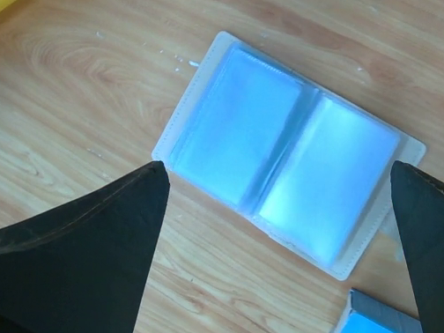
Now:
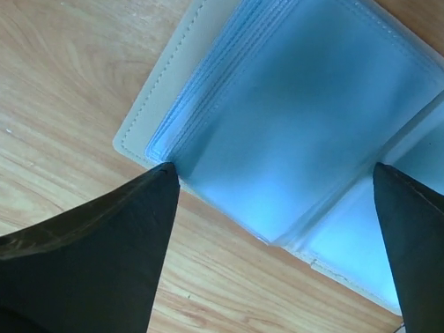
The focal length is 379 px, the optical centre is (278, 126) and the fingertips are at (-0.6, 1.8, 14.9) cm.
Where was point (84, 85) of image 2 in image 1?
[142, 123]
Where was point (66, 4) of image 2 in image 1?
[140, 82]
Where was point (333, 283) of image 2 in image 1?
[288, 253]
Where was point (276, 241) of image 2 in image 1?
[243, 210]
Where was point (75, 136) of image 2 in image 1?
[132, 154]
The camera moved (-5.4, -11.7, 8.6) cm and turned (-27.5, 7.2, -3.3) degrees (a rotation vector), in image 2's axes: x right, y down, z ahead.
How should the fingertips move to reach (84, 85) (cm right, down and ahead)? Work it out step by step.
In image 1: (142, 123)
Lens distortion: small
With the camera's turn undone = (142, 123) rotated by (27.5, -7.2, 3.3) degrees = (67, -94)
Disparity in y = -94 - 85 = -179 px
Pixels from centre = -94 - 126 = -220 px
Depth = (focal length * move down - pixels from centre * move ahead) / disparity = (379 * (-11.7) - (-220) * 8.6) / (-179) = (-4434.3 - (-1892)) / (-179) = -2542.3 / (-179) = 14.2 cm
Right of the camera = (x - centre x) * depth / focal length = (84 - 278) * 14.2 / 379 = -7.3 cm
Down from the camera = (y - centre y) * depth / focal length = (85 - 126) * 14.2 / 379 = -1.5 cm
Offset = (right, down, depth) - fingertips = (-7.3, -1.5, 14.2) - (-0.6, 1.8, 14.9) = (-6.7, -3.3, -0.7) cm
Between the fingers? no
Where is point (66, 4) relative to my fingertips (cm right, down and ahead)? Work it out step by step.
In image 1: (140, 82)
Lens distortion: small
With the camera's turn undone = (140, 82) rotated by (27.5, -7.2, 3.3) degrees = (55, -155)
Disparity in y = -155 - 4 = -159 px
Pixels from centre = -155 - 126 = -281 px
Depth = (focal length * move down - pixels from centre * move ahead) / disparity = (379 * (-11.7) - (-281) * 8.6) / (-159) = (-4434.3 - (-2416.6)) / (-159) = -2017.7 / (-159) = 12.7 cm
Right of the camera = (x - centre x) * depth / focal length = (66 - 278) * 12.7 / 379 = -7.1 cm
Down from the camera = (y - centre y) * depth / focal length = (4 - 126) * 12.7 / 379 = -4.1 cm
Offset = (right, down, depth) - fingertips = (-7.1, -4.1, 12.7) - (-0.6, 1.8, 14.9) = (-6.5, -5.9, -2.2) cm
Between the fingers? no
